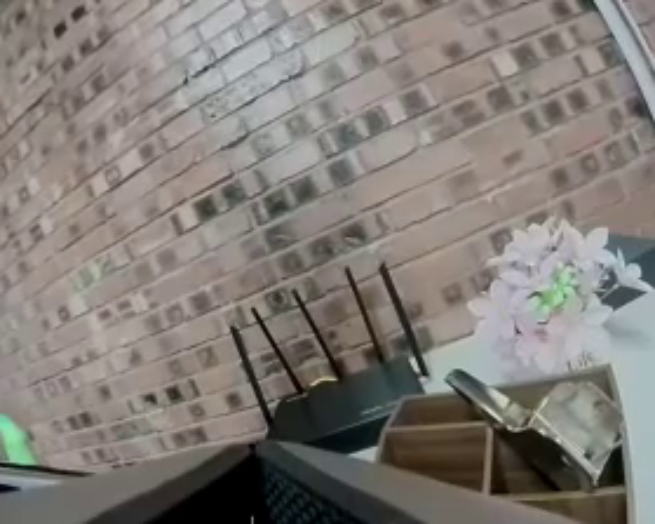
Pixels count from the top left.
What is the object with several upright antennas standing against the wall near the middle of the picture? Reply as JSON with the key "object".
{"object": "wireless router"}
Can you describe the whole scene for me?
The view is tilted and shows a brick-patterned wall behind a white surface. A black router with several antennas sits against the wall, next to a wooden compartment box holding a shiny metallic object and a bunch of pale pink flowers. Dark gripper parts fill the bottom edge, and something bright green shows at the far left.
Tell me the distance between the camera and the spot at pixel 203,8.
roughly 0.652 m
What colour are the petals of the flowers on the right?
The petals are pale pink.
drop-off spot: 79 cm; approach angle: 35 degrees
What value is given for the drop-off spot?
79 cm
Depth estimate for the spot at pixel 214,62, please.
roughly 0.666 m
